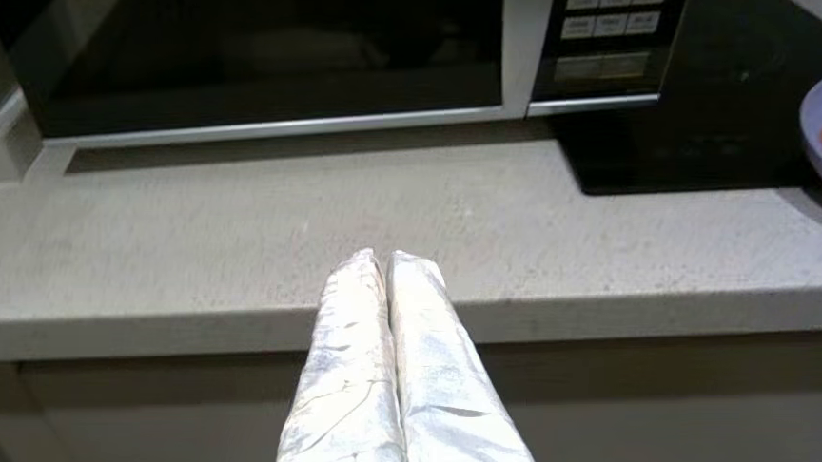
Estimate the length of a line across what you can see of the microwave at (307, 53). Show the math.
Actual size ≈ 47.4 cm
Edges: (7, 53), (669, 53)
Size in pixels = 669 - 7 = 662 px
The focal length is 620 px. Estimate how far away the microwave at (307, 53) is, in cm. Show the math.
Distance = focal length * actual size / size in pixels = 620 * 47.4 / 662 = 44.4 cm
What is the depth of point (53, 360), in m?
0.44
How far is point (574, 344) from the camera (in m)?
0.39
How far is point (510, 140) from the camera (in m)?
0.48
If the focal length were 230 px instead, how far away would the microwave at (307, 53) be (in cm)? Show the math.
Distance = focal length * actual size / size in pixels = 230 * 47.4 / 662 = 16.5 cm
